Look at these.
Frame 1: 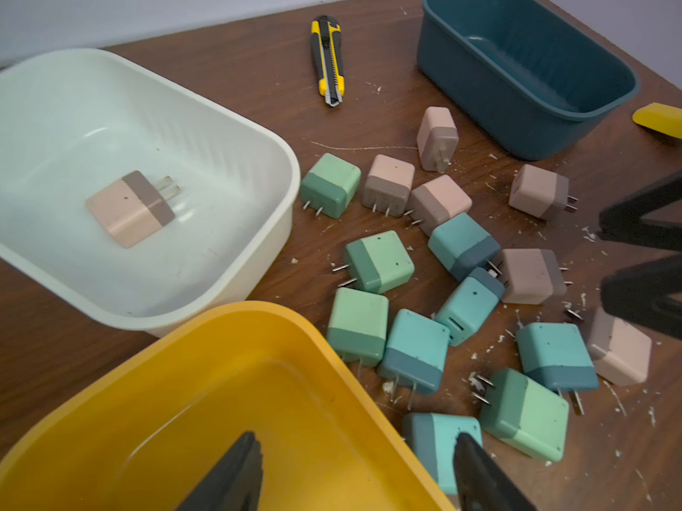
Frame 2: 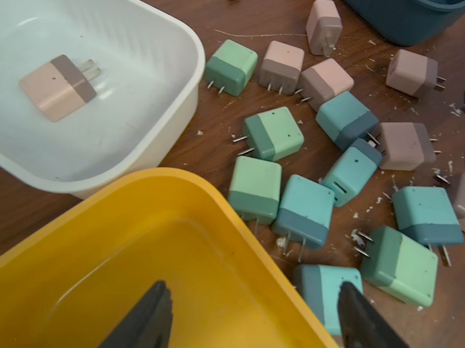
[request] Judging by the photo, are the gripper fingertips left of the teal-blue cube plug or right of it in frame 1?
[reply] left
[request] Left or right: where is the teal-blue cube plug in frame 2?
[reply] right
